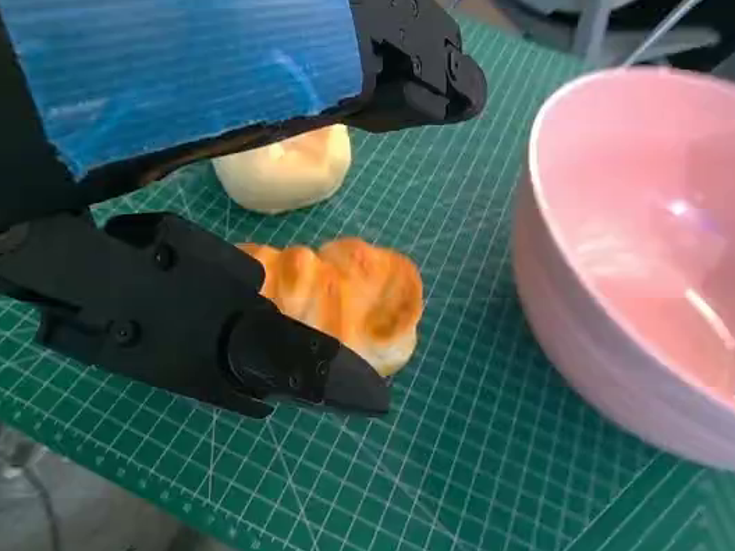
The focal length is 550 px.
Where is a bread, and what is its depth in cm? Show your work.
Pixel: (295, 173)
Edge pixels: (227, 192), (350, 156)
Span in the image = √((350 - 227)² + (192 - 156)²) = 128 px
Actual span ≈ 6.6 cm
Distance = focal length · actual span / span in the image = 550 · 6.6 / 128 = 28.4 cm
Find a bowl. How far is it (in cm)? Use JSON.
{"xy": [670, 210], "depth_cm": 28.5}
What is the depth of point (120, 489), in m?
0.204
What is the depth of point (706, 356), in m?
0.262
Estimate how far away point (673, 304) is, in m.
0.277
